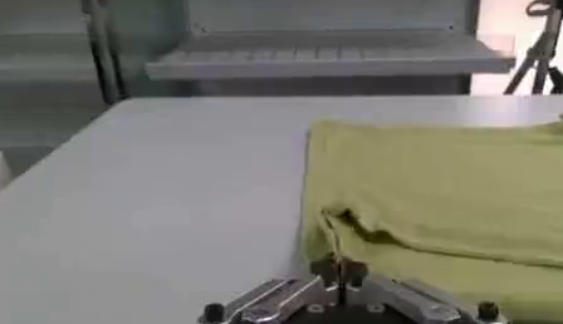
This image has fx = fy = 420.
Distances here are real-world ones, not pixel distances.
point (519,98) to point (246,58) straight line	70.3 cm
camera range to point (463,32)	125.1 cm
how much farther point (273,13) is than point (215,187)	94.7 cm
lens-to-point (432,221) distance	28.9 cm
